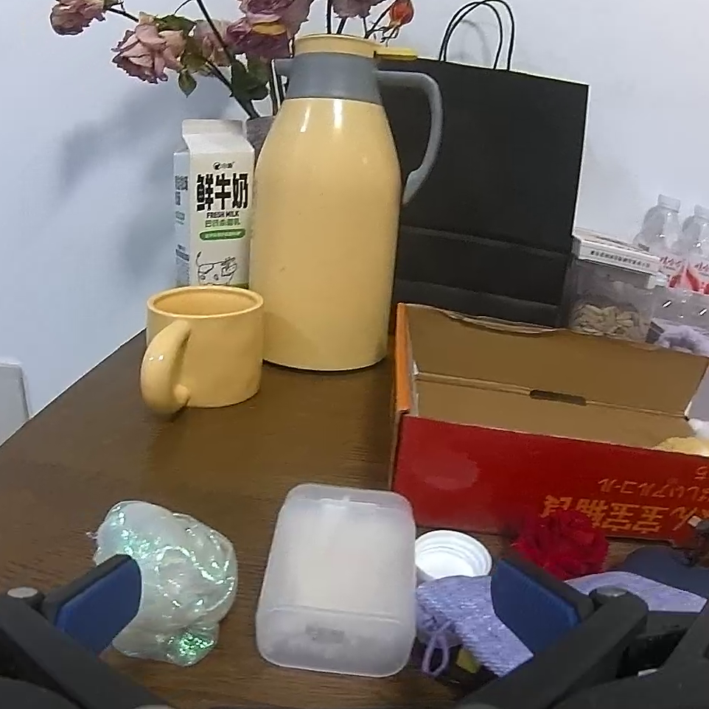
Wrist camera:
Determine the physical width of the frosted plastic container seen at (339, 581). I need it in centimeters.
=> 6.2 centimeters
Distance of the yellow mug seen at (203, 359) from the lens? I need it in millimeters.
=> 411 millimeters
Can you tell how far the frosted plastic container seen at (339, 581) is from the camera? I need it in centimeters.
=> 21.8 centimeters
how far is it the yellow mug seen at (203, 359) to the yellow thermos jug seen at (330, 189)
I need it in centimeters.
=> 18.2 centimeters
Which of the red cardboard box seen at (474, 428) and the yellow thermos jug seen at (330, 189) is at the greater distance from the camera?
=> The yellow thermos jug
